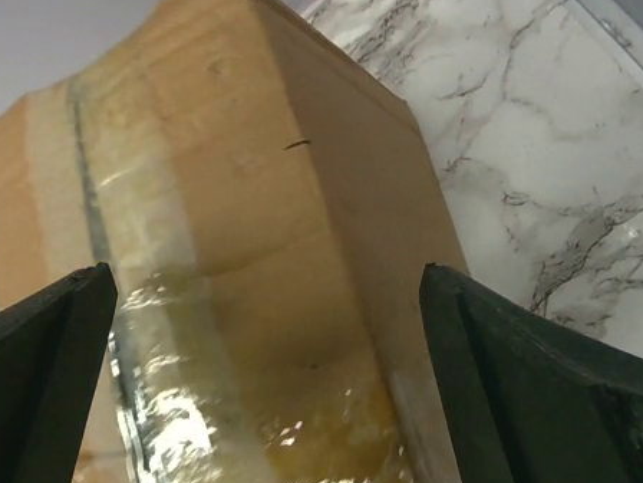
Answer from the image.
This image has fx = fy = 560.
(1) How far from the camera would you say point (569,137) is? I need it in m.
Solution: The camera is 0.313 metres from point (569,137).
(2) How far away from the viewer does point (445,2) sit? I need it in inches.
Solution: The depth is 13.4 inches.
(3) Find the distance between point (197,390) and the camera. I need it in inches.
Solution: The camera is 6.1 inches from point (197,390).
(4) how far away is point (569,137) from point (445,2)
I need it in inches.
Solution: Straight line: 4.4 inches.
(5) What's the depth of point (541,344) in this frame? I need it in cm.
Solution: 9.5 centimetres.
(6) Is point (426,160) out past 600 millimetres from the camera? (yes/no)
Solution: No.
